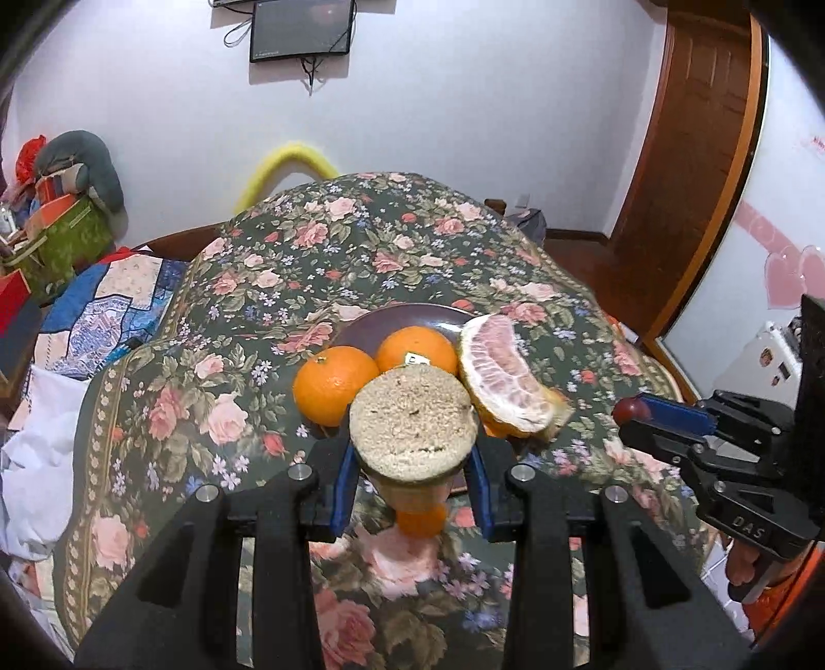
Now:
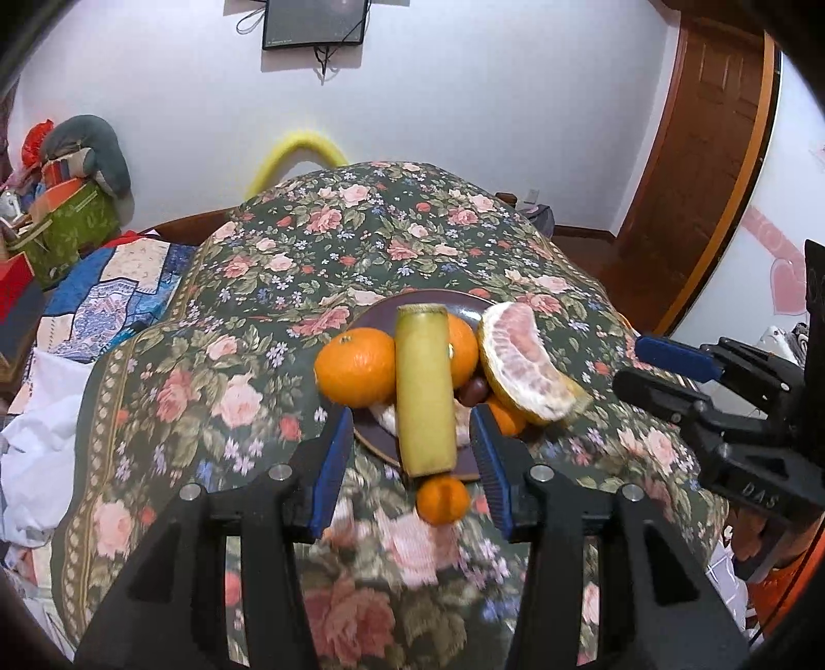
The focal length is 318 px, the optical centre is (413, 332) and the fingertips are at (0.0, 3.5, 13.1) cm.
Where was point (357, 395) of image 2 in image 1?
[329, 415]
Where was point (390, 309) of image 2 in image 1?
[371, 324]
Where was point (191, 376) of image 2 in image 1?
[180, 395]
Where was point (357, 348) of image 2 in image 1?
[331, 369]
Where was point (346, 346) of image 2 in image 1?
[322, 367]
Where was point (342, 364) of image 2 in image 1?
[316, 385]
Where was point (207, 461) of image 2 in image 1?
[196, 477]
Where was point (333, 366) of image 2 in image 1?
[309, 386]
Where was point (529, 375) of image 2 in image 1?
[508, 388]
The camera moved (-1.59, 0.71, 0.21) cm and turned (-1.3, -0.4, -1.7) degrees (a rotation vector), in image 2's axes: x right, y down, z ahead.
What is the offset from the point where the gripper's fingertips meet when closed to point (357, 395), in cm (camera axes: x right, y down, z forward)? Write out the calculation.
In image 1: (329, 415)
Lens distortion: too large to triangulate
Estimated depth ≈ 20.0 cm
Right of the camera ≈ -3.6 cm
Down from the camera ≈ 4.1 cm
Offset = (right, down, depth) - fingertips = (-3.6, 4.1, 20.0) - (0.0, 3.5, 13.1) = (-3.6, 0.6, 6.9) cm
Between the fingers? no
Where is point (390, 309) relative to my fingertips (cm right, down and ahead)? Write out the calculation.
In image 1: (371, 324)
Lens distortion: small
Corrected for the turn = (371, 324) rotated by (1.3, 0.4, 1.7) degrees = (374, 316)
Disparity in x = 374 - 390 = -16 px
Pixels from centre = 374 - 413 = -39 px
Depth = (focal length × move right - pixels from centre × move ahead) / disparity = (318 × (-1.59) - (-39) × 0.21) / (-16) = (-505.62 - (-8.19)) / (-16) = -497.43 / (-16) = 31.1 cm
Right of the camera = (x - centre x) × depth / focal length = (390 - 413) × 31.1 / 318 = -2.2 cm
Down from the camera = (y - centre y) × depth / focal length = (309 - 332) × 31.1 / 318 = -2.2 cm
Offset = (right, down, depth) - fingertips = (-2.2, -2.2, 31.1) - (0.0, 3.5, 13.1) = (-2.2, -5.7, 18.0) cm
Between the fingers? no
